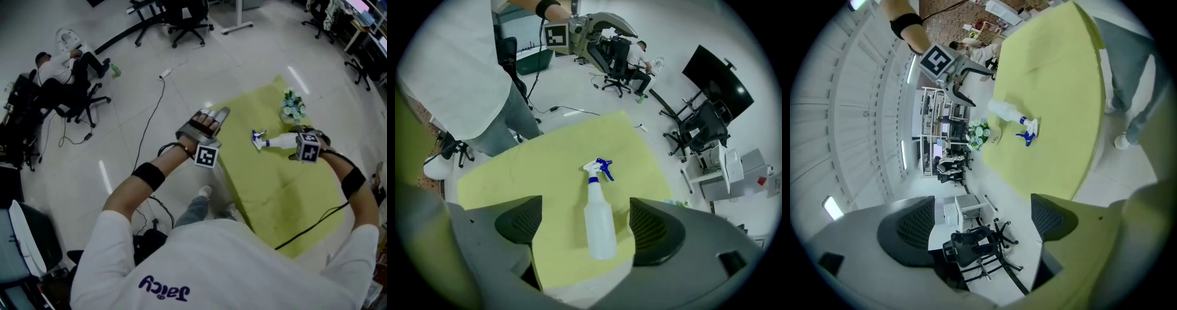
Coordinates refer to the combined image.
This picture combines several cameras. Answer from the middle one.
Could you estimate how far the bottle near [598, 222] is from the camera, in mm? A rough figure will do.
Approximately 198 mm.
Could you estimate how far the point at [516, 149] is from the camera, in mm? A rough figure will do.
Approximately 317 mm.
Could you estimate how far the point at [648, 120] is from the camera, in mm? A rough figure will do.
Approximately 1457 mm.
